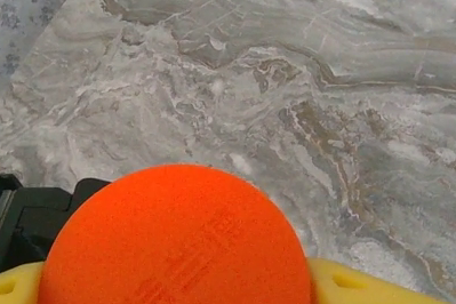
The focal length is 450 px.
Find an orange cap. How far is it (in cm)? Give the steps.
Position in the image: (176, 278)
Edge pixels: (42, 278), (309, 278)
Size in the image = 309 - 42 = 267 px
Actual size: about 4.8 cm
Depth = focal length * actual size / size in the image = 450 * 4.8 / 267 = 8.1 cm
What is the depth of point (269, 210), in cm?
8.5
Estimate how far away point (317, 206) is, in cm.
41.5
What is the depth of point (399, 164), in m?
0.405
